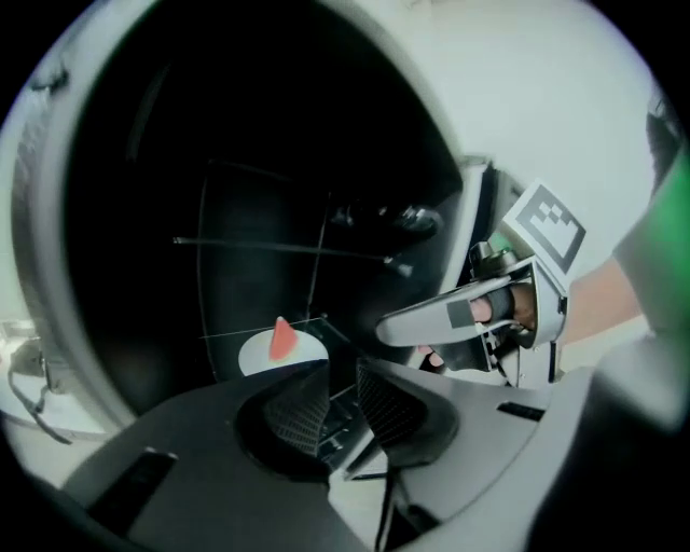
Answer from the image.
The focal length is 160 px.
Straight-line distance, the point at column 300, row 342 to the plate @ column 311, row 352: 3 centimetres.
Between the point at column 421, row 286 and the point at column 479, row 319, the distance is 15 centimetres.
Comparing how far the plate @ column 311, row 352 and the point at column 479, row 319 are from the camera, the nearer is the point at column 479, row 319.
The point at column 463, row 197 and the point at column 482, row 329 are 19 centimetres apart.
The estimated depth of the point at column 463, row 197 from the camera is 19 centimetres.
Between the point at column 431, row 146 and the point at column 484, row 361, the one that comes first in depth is the point at column 484, row 361.
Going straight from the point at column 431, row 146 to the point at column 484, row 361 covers 22 centimetres.
